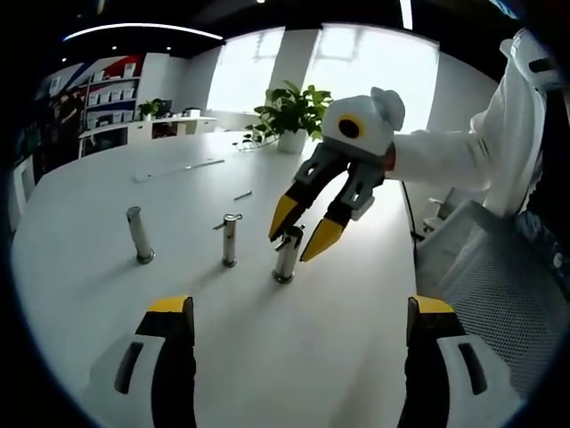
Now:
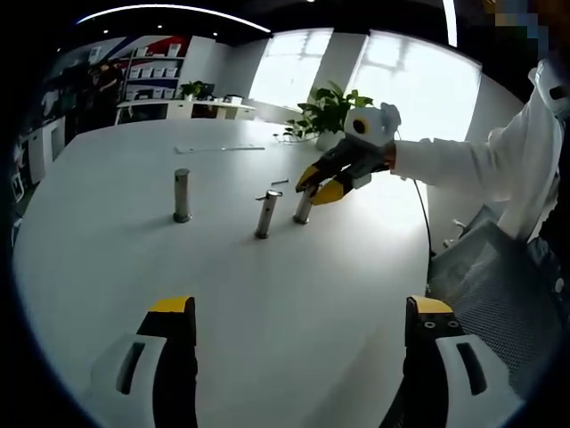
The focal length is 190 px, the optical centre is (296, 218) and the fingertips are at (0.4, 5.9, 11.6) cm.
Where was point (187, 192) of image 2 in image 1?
[143, 231]
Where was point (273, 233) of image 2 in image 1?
[240, 257]
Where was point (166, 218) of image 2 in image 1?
[130, 261]
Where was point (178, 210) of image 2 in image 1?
[139, 252]
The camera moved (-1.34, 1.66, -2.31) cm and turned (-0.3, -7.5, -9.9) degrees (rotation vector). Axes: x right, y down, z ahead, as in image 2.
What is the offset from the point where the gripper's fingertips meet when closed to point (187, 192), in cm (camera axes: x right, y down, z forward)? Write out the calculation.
Match in image 1: (143, 231)
Lens distortion: large, but it mostly cancels out here
With the camera's turn undone = (143, 231) rotated by (0.3, 7.5, 9.9) degrees = (180, 207)
Disparity in y = 207 - 192 = 15 px
Pixels from centre = 207 - 218 = -11 px
Depth = (focal length * move down - pixels from centre * move ahead) / disparity = (190 * 1.66 - (-11) * (-2.31)) / 15 = (315.4 - 25.41) / 15 = 289.99 / 15 = 19.3 cm
Right of the camera ~ -12.8 cm
Down from the camera ~ -3.0 cm
From the fingertips = (right, down, depth) - fingertips = (-12.8, -3.0, 19.3) - (0.4, 5.9, 11.6) = (-13.2, -8.9, 7.7) cm
Is that point where the fingertips would close? no
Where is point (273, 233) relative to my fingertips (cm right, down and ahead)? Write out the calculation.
Match in image 1: (240, 257)
Lens distortion: too large to triangulate
Estimated depth ~ 25.5 cm
Right of the camera = (x - centre x) * depth / focal length = (273 - 296) * 25.5 / 190 = -3.1 cm
Down from the camera = (y - centre y) * depth / focal length = (233 - 218) * 25.5 / 190 = 2.0 cm
From the fingertips = (right, down, depth) - fingertips = (-3.1, 2.0, 25.5) - (0.4, 5.9, 11.6) = (-3.5, -3.9, 13.9) cm
Is that point where the fingertips would close? no
